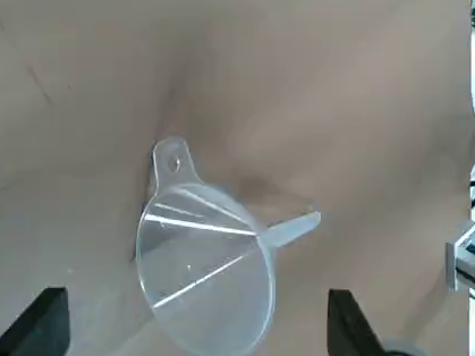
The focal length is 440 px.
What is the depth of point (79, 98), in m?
0.194
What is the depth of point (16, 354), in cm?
10.7
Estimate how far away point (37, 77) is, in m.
0.182
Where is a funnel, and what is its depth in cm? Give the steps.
Position in the image: (205, 267)
Opposite edges: (140, 222), (275, 290)
Apparent size = √((275 − 140)² + (290 − 222)²) = 151 px
Actual size ≈ 7.9 cm
Distance from the camera = focal length × actual size ÷ apparent size = 440 × 7.9 ÷ 151 = 23.0 cm
